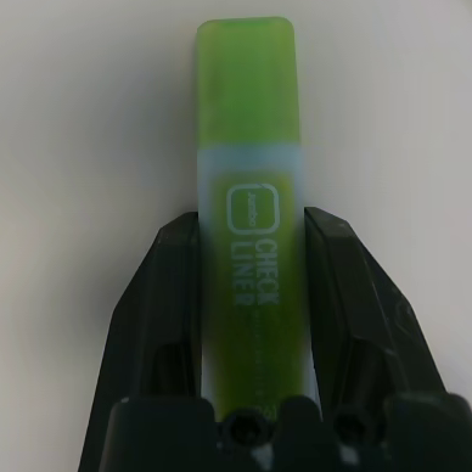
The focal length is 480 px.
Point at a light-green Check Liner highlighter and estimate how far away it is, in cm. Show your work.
Pixel: (249, 202)
Edge pixels: (200, 221), (302, 217)
Size in the image = sqrt((302 - 200)^2 + (221 - 217)^2) = 102 px
Real size: about 2.3 cm
Distance = focal length * real size / size in the image = 480 * 2.3 / 102 = 10.8 cm
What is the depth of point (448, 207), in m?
0.121
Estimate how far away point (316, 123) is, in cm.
12.5
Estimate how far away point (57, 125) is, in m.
0.128
